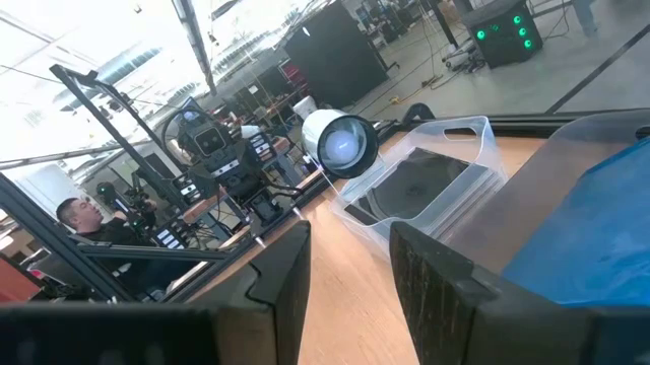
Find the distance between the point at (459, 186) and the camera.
0.37 m
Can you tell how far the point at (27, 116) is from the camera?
3.42 m
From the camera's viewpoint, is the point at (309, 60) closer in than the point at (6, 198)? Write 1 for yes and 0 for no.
0
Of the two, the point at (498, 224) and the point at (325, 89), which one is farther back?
the point at (325, 89)
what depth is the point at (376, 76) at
4.42 m
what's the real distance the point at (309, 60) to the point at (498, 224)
4.26 m
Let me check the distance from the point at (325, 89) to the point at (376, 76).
0.72 m
